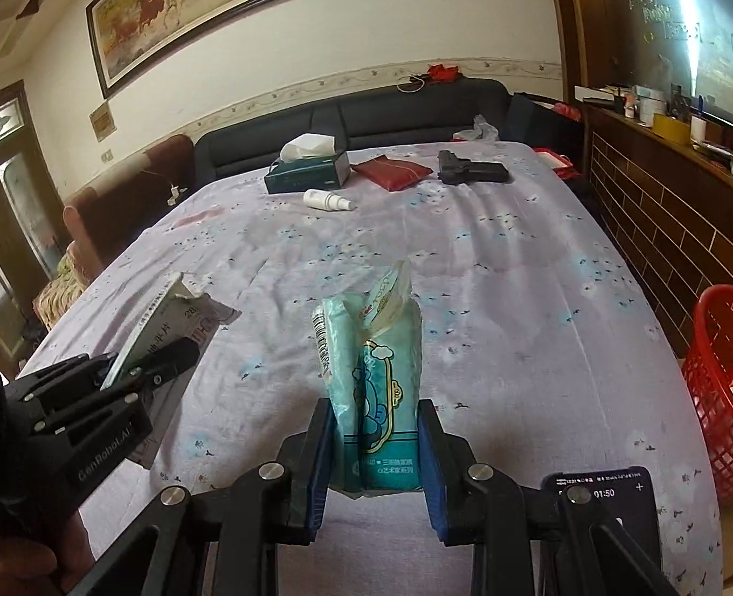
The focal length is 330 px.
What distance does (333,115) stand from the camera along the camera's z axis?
146.9 centimetres

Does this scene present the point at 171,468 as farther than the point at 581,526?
Yes

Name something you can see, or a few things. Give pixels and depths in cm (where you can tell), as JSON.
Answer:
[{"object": "phone", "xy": [600, 495]}, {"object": "tissue pack", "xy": [377, 397], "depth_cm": 11.1}]

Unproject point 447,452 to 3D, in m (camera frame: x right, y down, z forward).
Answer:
(0.023, 0.044, 0.086)

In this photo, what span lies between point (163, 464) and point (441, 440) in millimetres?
225

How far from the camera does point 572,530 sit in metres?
0.05

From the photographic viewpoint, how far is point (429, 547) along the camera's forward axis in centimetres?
13.7

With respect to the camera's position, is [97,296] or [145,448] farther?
[97,296]

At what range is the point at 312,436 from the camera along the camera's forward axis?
94 mm

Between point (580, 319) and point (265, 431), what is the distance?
264mm

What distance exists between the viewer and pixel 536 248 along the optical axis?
0.32 meters

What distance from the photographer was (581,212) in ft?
1.21

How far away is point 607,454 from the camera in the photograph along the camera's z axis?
14.6 cm

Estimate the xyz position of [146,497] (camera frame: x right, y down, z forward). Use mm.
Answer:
(-166, 145, 173)

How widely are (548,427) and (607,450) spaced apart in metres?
0.04

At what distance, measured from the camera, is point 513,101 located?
1.13 meters

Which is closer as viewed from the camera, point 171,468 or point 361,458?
point 361,458

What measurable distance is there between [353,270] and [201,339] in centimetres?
19.5
